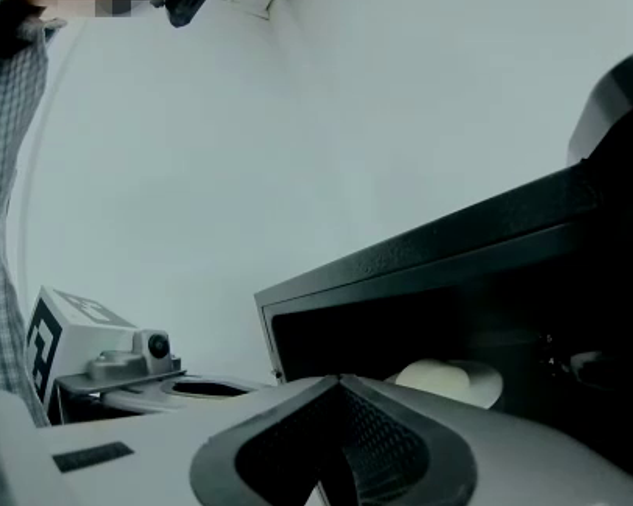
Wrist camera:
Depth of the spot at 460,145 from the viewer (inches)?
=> 18.5 in
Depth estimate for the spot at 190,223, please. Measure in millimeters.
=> 565 mm
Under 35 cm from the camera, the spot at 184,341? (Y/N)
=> N
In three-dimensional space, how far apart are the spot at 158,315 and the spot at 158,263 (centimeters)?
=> 11.7 cm
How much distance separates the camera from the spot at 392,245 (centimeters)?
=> 13.7 cm
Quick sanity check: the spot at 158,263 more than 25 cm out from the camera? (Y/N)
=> Y
